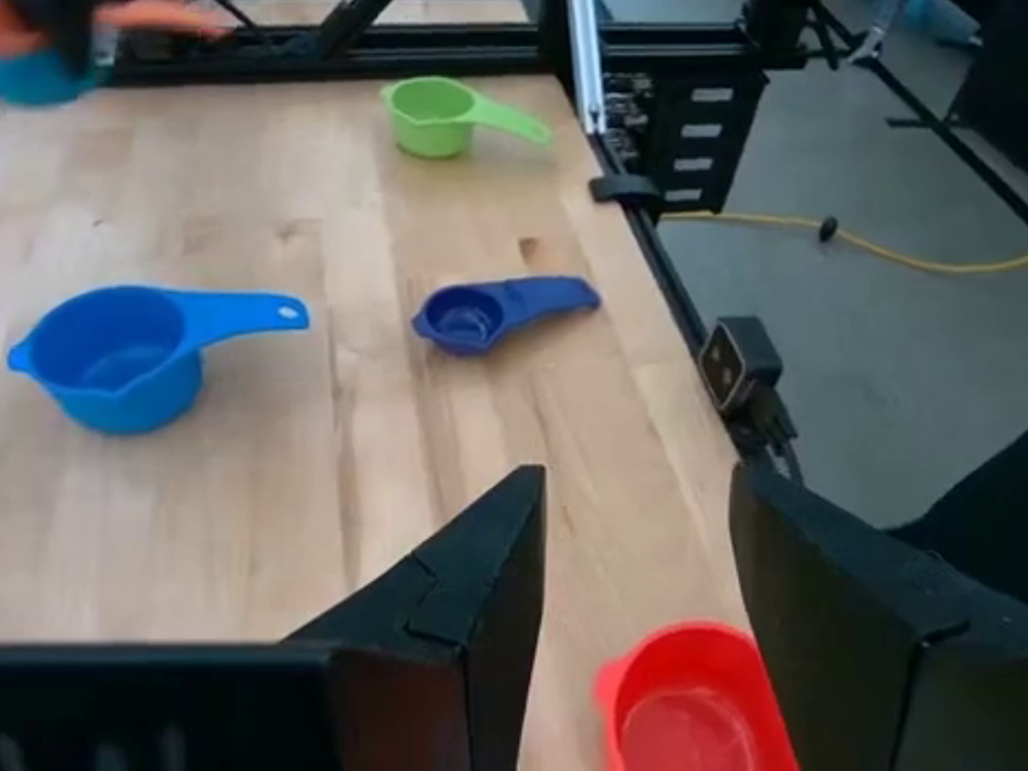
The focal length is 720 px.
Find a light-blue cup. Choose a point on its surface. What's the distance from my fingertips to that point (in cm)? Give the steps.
Where the fingertips would meet: at (644, 505), depth ≈ 11.0 cm
Light-blue cup: at (109, 352), depth ≈ 41.1 cm
Ahead = object depth − fingertip depth = 41.1 − 11.0 = 30.1 cm
Right of the fingertips ≈ -28.2 cm
Down from the fingertips ≈ -3.5 cm
Total distance = √(ahead² + right² + down²) = √(30.1² + (-28.2)² + (-3.5)²) = 41.4 cm
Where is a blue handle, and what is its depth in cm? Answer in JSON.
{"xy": [226, 317], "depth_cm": 39.9}
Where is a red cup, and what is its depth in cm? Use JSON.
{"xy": [684, 694], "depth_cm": 33.0}
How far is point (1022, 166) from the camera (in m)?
2.239
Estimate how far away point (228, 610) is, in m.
0.339
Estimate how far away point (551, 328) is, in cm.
48.5
